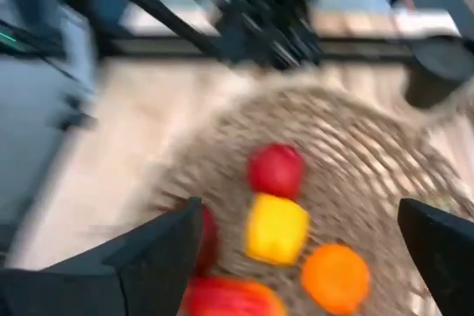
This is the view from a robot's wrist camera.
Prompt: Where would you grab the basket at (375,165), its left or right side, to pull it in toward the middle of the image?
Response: Left.

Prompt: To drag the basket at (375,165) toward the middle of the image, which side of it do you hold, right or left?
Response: Left.

